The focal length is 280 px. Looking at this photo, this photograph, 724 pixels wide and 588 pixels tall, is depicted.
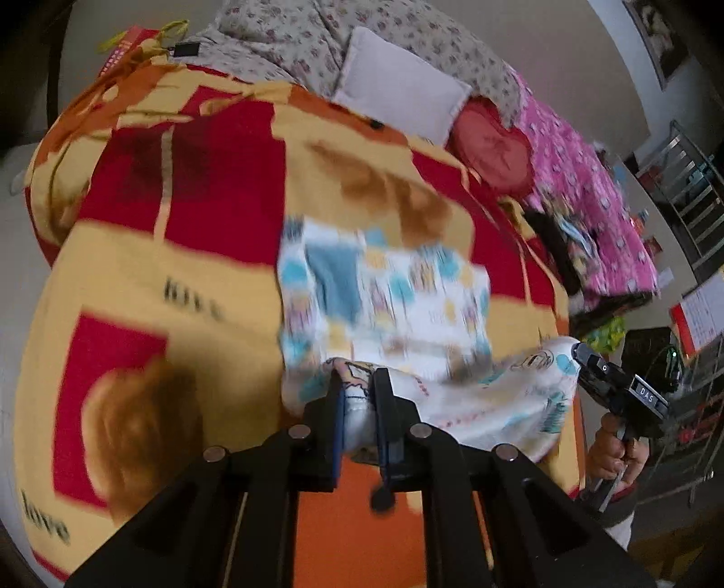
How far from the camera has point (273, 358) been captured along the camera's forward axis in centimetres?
20.7

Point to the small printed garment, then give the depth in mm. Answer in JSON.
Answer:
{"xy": [385, 308], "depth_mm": 248}

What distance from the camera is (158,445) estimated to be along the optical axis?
134mm

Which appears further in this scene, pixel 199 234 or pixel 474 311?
pixel 474 311

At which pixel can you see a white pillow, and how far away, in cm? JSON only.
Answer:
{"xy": [398, 97], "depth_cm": 58.3}

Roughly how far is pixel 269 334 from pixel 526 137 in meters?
1.149

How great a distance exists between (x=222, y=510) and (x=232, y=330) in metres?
0.164

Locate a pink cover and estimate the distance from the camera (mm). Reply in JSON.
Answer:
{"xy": [588, 199], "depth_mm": 809}

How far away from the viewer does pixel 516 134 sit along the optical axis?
2.580 ft

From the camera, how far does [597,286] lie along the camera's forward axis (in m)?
0.754

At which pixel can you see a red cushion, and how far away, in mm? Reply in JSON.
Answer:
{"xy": [492, 149], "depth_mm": 741}

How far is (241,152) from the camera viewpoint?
22.2 centimetres

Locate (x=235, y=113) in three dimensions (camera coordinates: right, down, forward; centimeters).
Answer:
(-15.6, -23.8, 26.2)

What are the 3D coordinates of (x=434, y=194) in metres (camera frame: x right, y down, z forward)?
(0.093, -0.136, 0.318)

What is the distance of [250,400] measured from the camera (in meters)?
0.183

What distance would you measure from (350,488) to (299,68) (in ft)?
2.808

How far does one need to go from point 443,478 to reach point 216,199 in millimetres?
277

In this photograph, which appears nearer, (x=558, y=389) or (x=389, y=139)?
(x=558, y=389)

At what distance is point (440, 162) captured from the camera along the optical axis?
1.517 feet

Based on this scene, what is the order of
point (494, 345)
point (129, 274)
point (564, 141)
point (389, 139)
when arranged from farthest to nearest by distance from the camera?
point (564, 141) > point (389, 139) > point (494, 345) > point (129, 274)

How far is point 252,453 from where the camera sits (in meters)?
0.069
